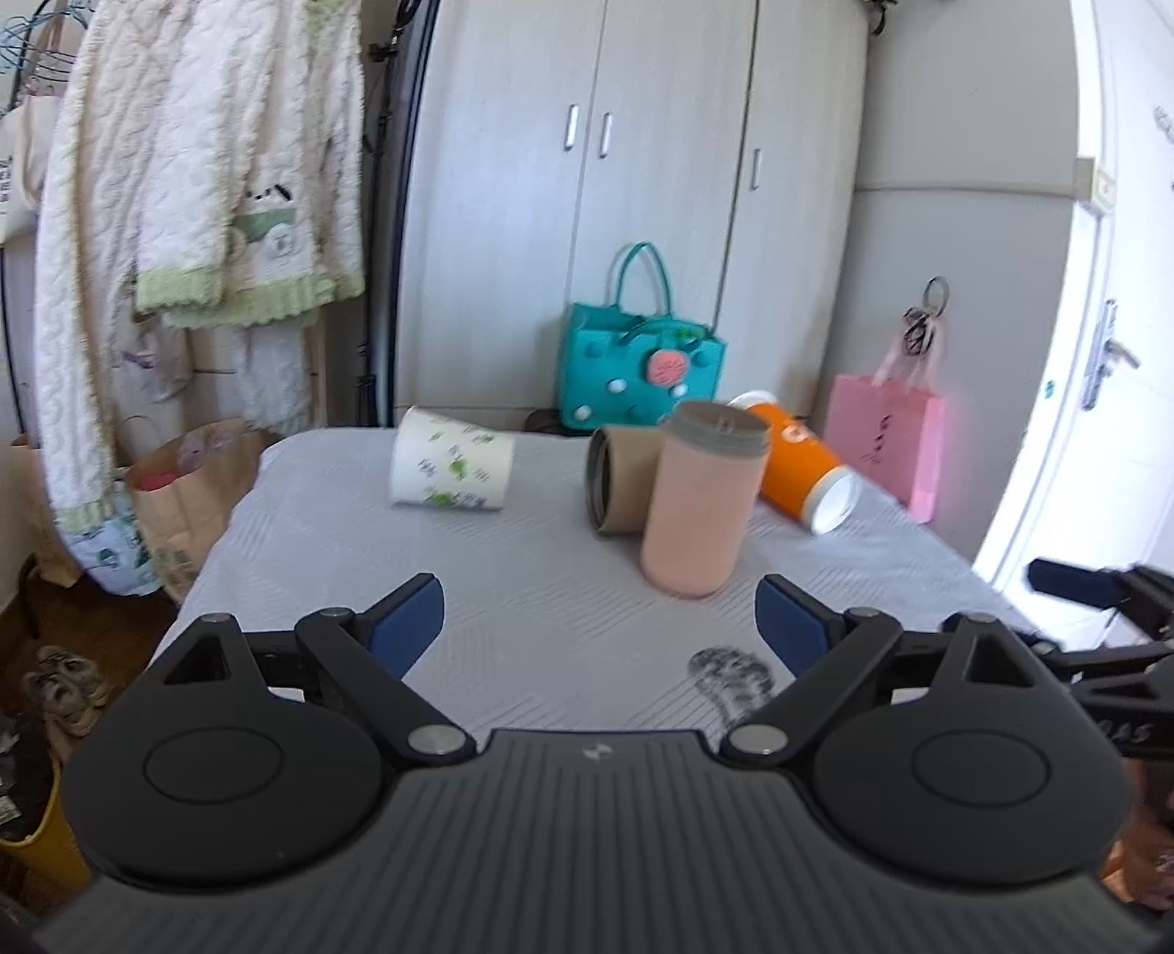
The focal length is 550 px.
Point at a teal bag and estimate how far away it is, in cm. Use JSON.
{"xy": [638, 374], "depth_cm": 97.7}
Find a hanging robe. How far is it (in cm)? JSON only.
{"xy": [197, 183], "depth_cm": 44.9}
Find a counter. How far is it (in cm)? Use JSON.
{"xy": [513, 587], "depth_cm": 31.7}
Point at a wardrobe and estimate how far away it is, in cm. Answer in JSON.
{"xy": [660, 219], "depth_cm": 107.1}
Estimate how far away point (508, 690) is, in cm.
24.0
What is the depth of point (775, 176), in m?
1.10
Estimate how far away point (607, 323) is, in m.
1.04
